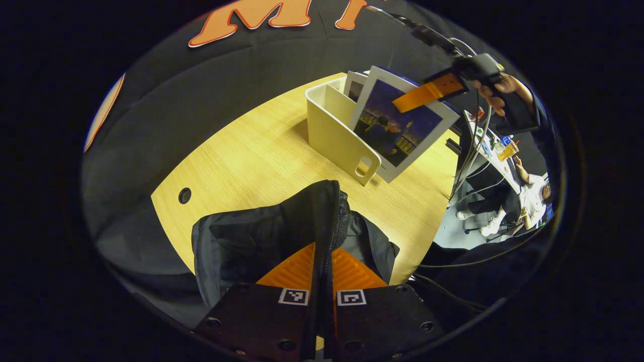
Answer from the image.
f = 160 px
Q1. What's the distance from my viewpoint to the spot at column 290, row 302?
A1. 0.057 m

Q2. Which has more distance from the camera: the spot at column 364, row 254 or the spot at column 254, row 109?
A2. The spot at column 254, row 109

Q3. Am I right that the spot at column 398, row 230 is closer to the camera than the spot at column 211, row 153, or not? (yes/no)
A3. Yes

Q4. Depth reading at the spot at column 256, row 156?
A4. 0.454 m

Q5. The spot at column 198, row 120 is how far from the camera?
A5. 0.365 m

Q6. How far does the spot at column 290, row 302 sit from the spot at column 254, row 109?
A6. 0.679 m

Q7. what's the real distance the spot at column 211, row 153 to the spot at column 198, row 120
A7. 0.139 m

